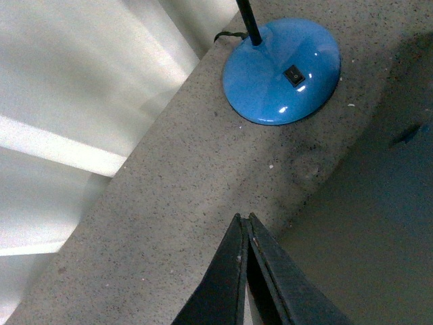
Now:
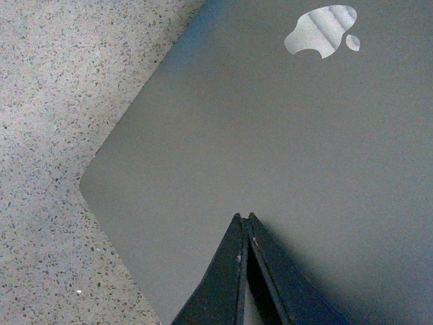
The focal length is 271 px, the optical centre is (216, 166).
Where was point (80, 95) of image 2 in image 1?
[259, 196]
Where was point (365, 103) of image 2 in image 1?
out of view
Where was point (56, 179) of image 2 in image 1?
hidden
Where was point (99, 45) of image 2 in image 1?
[272, 160]
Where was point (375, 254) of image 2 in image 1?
out of view
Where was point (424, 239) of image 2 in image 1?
out of view
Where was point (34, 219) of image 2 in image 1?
hidden
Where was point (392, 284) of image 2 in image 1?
out of view
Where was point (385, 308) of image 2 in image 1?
out of view
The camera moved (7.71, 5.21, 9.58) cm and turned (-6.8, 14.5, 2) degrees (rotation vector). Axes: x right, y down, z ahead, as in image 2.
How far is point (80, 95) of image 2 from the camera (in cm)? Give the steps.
Match in image 1: (259, 196)
Lens distortion: small
Corrected for the turn = (259, 196) rotated by (6.8, -14.5, -2) degrees = (190, 163)
Parallax in x = 190 - 80 = 110 px
Pixels from centre = 190 - 216 = -26 px
Depth = (focal length · move right - pixels from centre · move ahead) / parallax = (271 · 7.71 - (-26) · 9.58) / 110 = (2089.41 - (-249.08)) / 110 = 2338.49 / 110 = 21.3 cm
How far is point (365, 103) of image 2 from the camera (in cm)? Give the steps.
Match in image 1: out of view, so can't triangulate
Depth ≈ 9.0 cm
